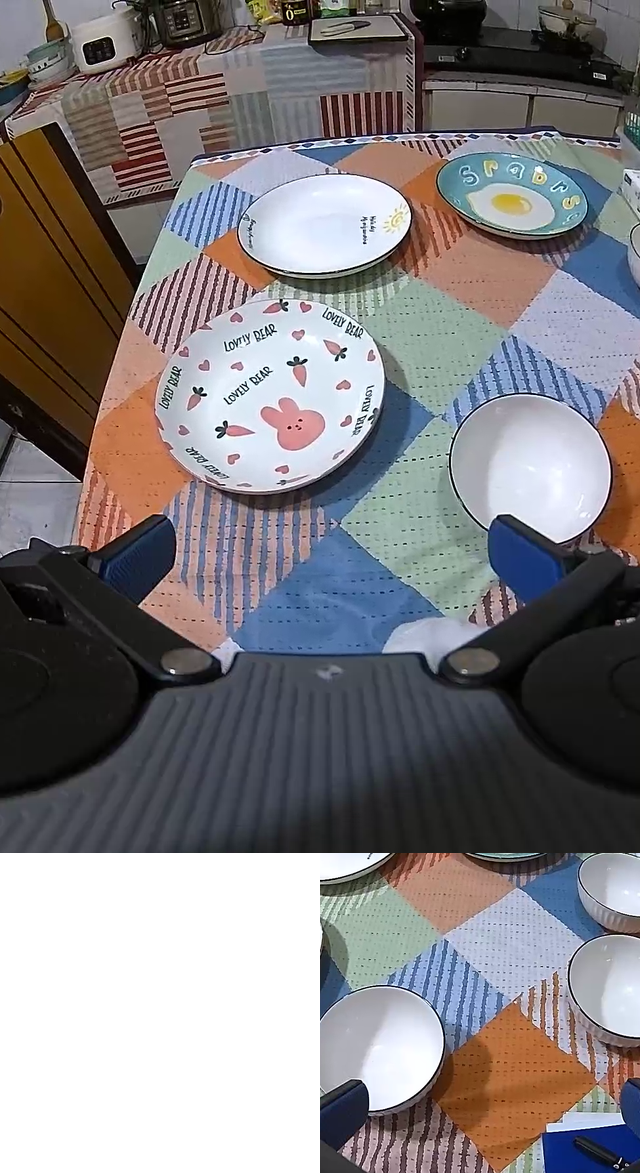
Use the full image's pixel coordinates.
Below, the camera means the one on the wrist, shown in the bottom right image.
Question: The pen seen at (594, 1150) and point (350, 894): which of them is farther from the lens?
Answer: point (350, 894)

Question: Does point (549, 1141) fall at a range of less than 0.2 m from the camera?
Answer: no

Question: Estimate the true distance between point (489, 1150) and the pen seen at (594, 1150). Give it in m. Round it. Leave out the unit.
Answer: 0.09

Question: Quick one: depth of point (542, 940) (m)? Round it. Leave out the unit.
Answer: 0.46

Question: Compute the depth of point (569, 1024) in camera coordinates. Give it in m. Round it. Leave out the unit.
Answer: 0.40

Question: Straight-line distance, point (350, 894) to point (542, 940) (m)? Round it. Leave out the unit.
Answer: 0.27

